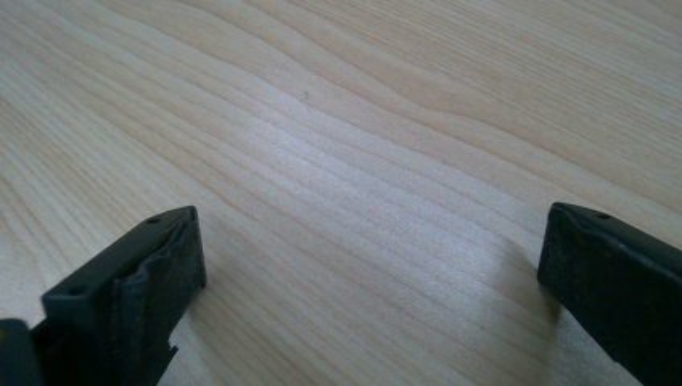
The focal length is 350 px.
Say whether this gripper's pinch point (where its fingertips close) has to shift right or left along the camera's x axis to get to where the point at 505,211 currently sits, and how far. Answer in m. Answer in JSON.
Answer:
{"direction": "right", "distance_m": 0.042}

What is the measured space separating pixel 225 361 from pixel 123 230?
0.050 m

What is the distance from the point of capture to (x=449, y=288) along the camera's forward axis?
0.319 feet

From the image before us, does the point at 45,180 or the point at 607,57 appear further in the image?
the point at 607,57

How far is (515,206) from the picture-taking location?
0.356ft

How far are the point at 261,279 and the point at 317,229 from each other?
21mm

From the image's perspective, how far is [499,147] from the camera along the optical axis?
4.67 inches

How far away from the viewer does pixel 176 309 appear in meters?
0.072

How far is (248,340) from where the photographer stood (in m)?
0.091

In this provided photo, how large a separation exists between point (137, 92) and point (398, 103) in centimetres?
9.6

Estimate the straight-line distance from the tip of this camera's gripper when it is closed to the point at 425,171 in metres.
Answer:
0.023

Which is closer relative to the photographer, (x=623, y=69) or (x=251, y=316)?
(x=251, y=316)

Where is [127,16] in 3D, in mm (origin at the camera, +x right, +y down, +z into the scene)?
(-90, -75, 148)

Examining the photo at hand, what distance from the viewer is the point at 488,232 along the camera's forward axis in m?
0.105

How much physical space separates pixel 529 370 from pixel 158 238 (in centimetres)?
9.4

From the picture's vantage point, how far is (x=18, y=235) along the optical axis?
0.103 metres

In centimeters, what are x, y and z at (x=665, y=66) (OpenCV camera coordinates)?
(12.7, -4.9, 13.6)

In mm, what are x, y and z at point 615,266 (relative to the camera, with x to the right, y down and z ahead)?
(51, 14, 65)

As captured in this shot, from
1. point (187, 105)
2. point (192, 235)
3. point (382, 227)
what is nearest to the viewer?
point (192, 235)

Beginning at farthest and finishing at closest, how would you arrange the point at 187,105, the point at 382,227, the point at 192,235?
1. the point at 187,105
2. the point at 382,227
3. the point at 192,235

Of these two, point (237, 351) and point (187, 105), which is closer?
point (237, 351)

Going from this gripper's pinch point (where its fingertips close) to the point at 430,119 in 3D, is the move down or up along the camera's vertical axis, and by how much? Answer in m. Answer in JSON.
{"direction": "up", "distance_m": 0.032}

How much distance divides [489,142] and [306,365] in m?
0.091

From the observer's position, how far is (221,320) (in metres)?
0.093

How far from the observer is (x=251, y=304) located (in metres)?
0.095

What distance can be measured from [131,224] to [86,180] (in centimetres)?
2.4

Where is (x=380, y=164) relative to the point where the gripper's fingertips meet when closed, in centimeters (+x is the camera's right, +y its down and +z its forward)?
(0.4, -1.6, 0.3)
